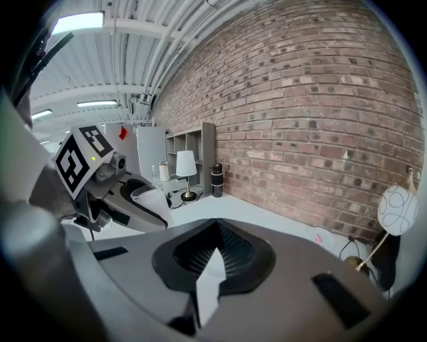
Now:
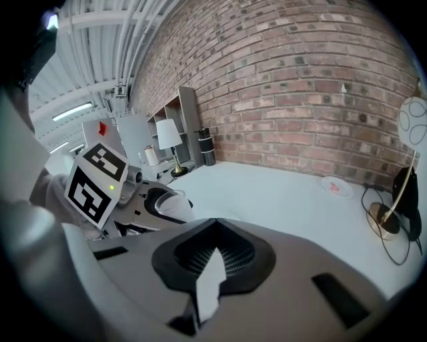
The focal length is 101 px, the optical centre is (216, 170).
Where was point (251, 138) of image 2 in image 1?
[257, 183]
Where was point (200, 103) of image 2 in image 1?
[218, 140]
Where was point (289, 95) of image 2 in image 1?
[296, 155]
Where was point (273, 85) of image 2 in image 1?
[284, 143]
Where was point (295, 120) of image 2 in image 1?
[297, 177]
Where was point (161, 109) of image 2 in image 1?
[182, 134]
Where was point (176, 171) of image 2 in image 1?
[186, 195]
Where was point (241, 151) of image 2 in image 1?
[246, 191]
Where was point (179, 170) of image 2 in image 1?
[188, 195]
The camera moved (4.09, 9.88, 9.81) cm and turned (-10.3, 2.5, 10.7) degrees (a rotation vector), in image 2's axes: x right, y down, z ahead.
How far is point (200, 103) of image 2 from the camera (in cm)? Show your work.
Match in image 1: (218, 140)
Lens distortion: too large to triangulate
Depth by eye ≈ 65.1 cm
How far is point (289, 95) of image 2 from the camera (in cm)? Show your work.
Match in image 1: (296, 155)
Lens distortion: too large to triangulate
Depth by eye ≈ 31.7 cm
